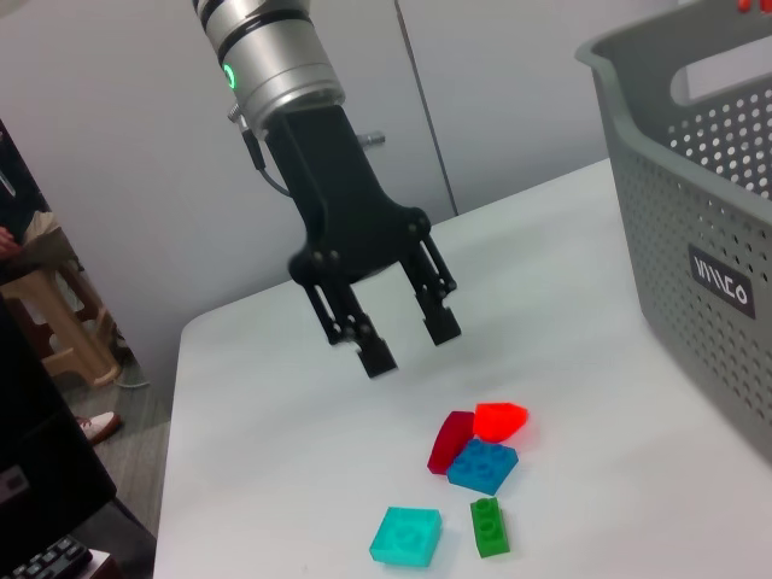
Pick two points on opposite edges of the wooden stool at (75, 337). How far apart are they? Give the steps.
Real size: about 35.8 cm
Edges: (34, 272), (105, 384)
Size in pixels = sqrt((105 - 34)^2 + (384 - 272)^2) = 133 px
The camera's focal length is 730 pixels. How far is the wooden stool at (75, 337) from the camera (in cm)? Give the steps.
Distance from the camera = focal length * real size / size in pixels = 730 * 35.8 / 133 = 196.5 cm
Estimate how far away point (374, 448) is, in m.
0.493
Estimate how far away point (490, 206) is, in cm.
78.7
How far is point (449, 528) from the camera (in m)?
0.412
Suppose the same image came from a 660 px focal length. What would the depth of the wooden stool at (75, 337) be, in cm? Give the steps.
Distance from the camera = focal length * real size / size in pixels = 660 * 35.8 / 133 = 177.7 cm
